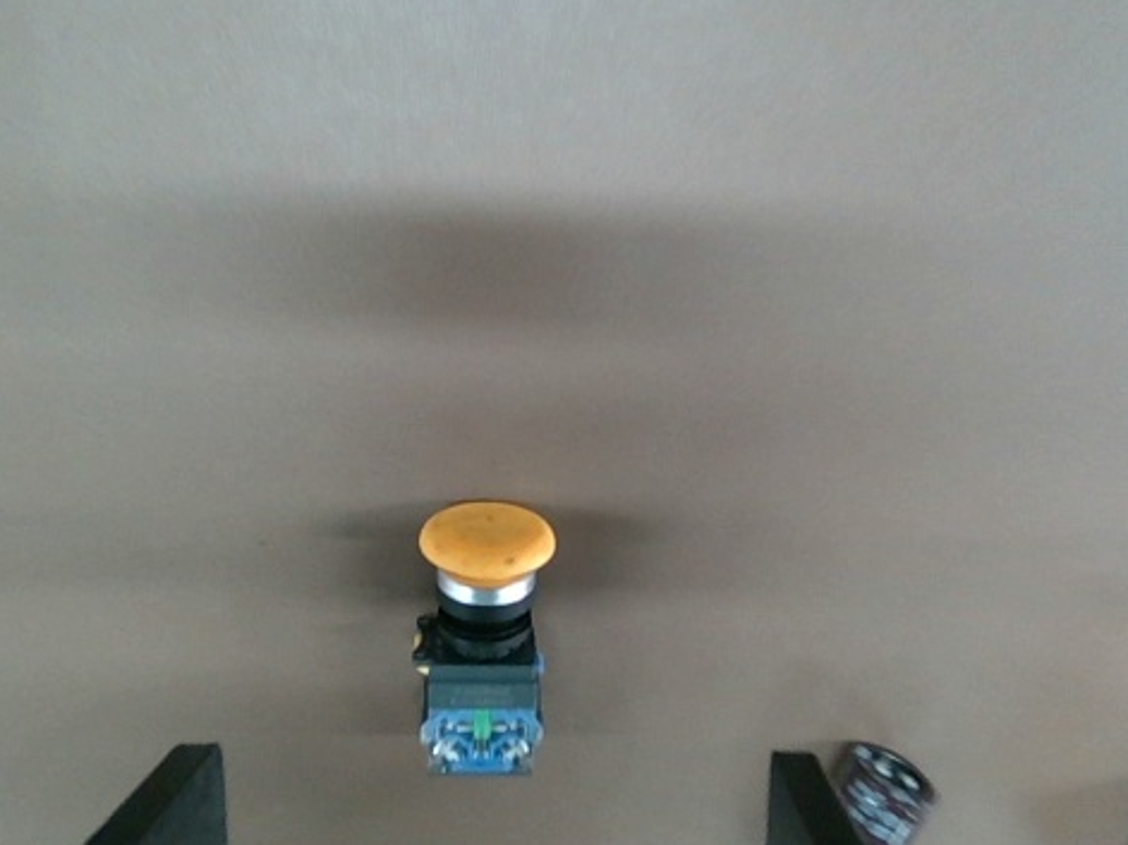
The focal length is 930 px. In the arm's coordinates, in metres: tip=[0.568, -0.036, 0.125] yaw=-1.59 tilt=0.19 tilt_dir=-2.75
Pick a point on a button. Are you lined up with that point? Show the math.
Button: at (480, 630)
Spot straight below the gripper: (496, 553)
Error right in the image ≈ -0.006 m
Error up in the image ≈ -0.024 m
Image right, in the arm's axes = (cos(yaw), sin(yaw)) = (cos(-1.59), sin(-1.59)) = (-0.019, -1.000)
Image up, in the arm's axes = (-sin(yaw), cos(yaw)) = (1.000, -0.019)
Move = error right × image right + error up × image up = -0.006 × (-0.019, -1.000) + (-0.024) × (1.000, -0.019) = (-0.024, 0.006) m
New position = tip + move = (0.568, -0.036) + (-0.024, 0.006) = (0.544, -0.030) m
Distance to move = √((-0.024)² + 0.006²) = 0.025 m
Lined up (within 0.02 m)? 0.025 ≥ 0.02, so no
